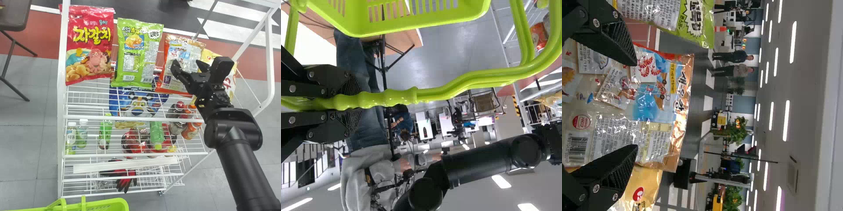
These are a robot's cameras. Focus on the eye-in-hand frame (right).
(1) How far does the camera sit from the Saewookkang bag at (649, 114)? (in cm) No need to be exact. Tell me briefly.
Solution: Roughly 21 cm from the viewpoint.
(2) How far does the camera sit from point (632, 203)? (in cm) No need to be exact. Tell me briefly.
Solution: Roughly 21 cm from the viewpoint.
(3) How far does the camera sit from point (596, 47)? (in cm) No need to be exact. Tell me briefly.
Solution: Roughly 13 cm from the viewpoint.
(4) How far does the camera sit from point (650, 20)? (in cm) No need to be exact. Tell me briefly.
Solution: Roughly 22 cm from the viewpoint.
